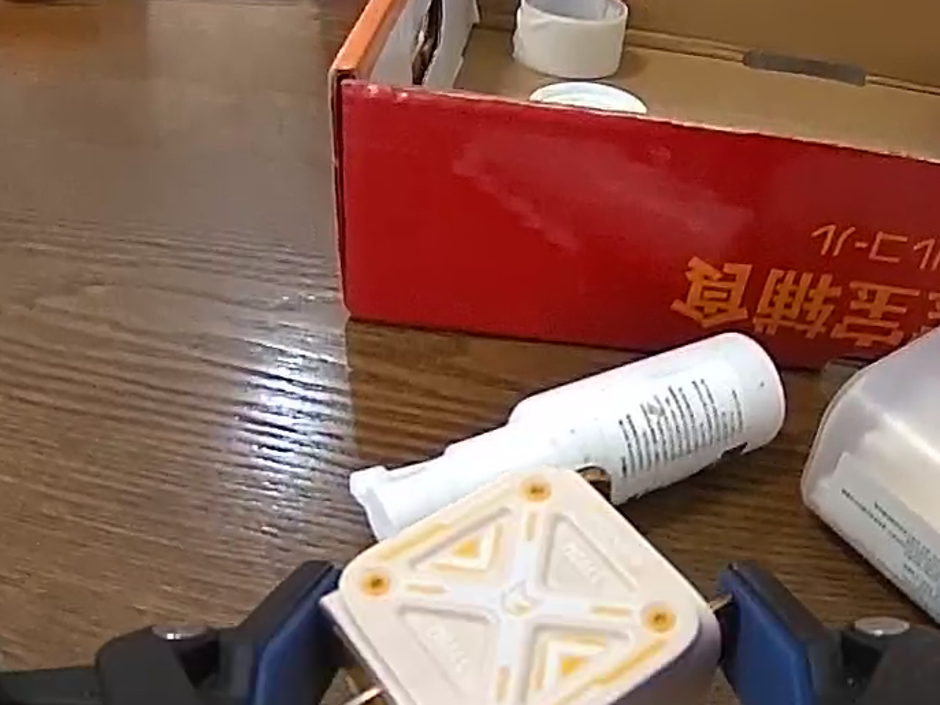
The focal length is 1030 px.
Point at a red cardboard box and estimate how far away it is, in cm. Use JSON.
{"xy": [802, 193], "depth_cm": 23.6}
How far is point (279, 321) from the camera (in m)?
0.272
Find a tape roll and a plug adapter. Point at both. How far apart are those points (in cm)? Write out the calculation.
Tape roll: at (567, 26), depth ≈ 39.7 cm
Plug adapter: at (528, 650), depth ≈ 12.1 cm
Gap in the image plane ≈ 16.2 cm
Depth gap = 39.7 − 12.1 = 27.6 cm
Total distance = √(gap in the image plane² + depth gap²) = √(16.2² + 27.6²) = 32.0 cm
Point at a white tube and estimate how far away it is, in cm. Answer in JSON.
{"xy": [650, 422], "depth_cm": 21.5}
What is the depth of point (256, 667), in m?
0.104
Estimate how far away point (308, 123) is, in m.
0.366
